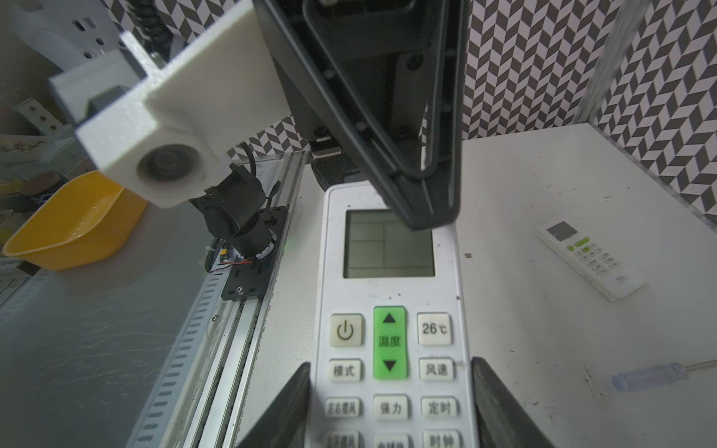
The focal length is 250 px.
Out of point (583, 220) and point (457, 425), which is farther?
point (583, 220)

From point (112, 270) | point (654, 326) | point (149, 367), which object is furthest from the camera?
point (112, 270)

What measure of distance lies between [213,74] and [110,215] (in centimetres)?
65.6

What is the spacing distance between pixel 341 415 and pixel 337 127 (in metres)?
0.084

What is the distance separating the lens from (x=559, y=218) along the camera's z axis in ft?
1.447

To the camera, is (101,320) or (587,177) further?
(587,177)

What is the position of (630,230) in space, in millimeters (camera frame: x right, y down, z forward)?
(407, -9, 409)

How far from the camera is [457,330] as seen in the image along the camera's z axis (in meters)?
0.090

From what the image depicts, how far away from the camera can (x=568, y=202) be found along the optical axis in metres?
0.464

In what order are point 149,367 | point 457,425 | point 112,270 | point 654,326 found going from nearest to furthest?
1. point 457,425
2. point 654,326
3. point 149,367
4. point 112,270

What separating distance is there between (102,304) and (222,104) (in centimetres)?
56.3

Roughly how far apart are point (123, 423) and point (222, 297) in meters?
0.170

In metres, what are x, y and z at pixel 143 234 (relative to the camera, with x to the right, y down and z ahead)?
(-0.519, -0.001, 0.543)

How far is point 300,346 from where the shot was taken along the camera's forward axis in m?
0.350

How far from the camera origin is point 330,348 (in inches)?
3.43

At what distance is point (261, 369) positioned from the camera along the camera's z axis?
0.336m

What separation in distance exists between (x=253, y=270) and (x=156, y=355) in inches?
6.61

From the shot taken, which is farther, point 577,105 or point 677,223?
point 577,105

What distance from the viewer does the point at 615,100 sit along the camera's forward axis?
0.566m

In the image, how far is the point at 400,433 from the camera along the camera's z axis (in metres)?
0.080

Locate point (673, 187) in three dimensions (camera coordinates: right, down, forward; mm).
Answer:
(521, -84, 446)

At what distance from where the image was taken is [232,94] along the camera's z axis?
3.94 inches

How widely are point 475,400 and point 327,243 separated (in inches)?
2.89
